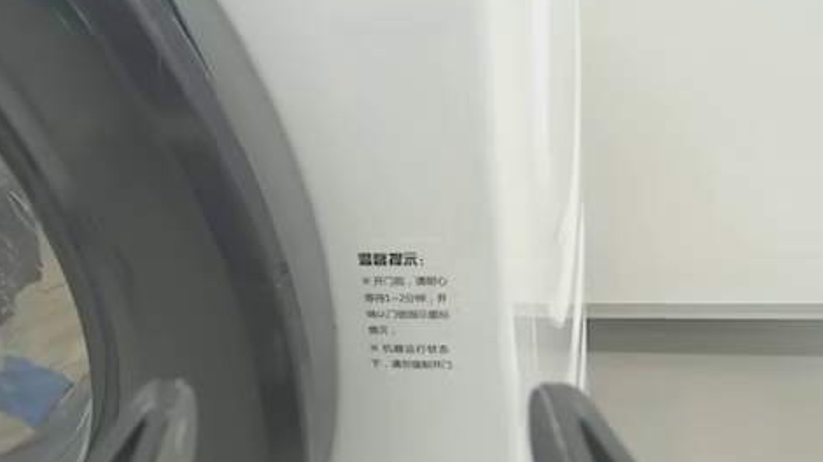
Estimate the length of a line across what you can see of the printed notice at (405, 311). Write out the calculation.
Physical span: about 2.8 cm
Edges: (365, 315), (456, 307)
Apparent span = sqrt((456 - 365)^2 + (315 - 307)^2) = 91 px
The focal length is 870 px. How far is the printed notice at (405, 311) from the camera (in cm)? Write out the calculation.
Depth = focal length * physical span / apparent span = 870 * 2.8 / 91 = 26.8 cm
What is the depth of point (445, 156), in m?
0.243
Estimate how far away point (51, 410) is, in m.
0.390
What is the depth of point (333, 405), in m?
0.293
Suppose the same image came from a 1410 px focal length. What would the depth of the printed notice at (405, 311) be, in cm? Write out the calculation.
Depth = focal length * physical span / apparent span = 1410 * 2.8 / 91 = 43.4 cm
